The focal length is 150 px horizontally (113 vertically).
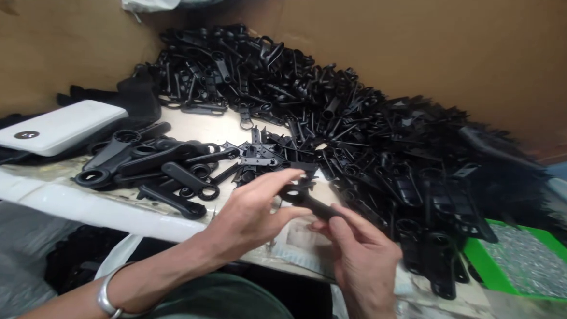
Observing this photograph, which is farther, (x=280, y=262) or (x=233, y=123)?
(x=233, y=123)

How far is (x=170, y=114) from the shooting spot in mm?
314

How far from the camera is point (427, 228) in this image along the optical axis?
25.9 cm

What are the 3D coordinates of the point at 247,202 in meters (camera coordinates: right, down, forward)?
(-0.033, 0.051, 0.133)

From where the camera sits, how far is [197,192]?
209mm

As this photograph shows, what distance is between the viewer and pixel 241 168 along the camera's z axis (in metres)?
0.262

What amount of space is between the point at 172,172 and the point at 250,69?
35.8 cm

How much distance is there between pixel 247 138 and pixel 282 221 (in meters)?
0.252

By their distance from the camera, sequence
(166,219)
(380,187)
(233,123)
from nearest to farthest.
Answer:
(166,219) → (380,187) → (233,123)

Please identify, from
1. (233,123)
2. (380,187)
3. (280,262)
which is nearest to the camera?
(280,262)

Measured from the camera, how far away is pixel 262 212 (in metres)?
0.142

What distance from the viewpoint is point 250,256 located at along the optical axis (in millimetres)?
198

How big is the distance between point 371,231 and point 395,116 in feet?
1.501

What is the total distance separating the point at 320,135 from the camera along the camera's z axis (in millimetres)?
401

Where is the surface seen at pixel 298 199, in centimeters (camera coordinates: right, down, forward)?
(1.7, 6.3, 18.2)

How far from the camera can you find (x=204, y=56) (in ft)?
1.115

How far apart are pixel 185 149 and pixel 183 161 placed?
0.024 metres

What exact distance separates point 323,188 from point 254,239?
0.215 meters

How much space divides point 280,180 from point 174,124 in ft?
0.983

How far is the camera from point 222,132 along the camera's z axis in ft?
1.081

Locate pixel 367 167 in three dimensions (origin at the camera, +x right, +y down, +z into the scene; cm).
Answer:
(16.6, 2.0, 32.2)

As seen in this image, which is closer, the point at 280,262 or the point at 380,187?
the point at 280,262
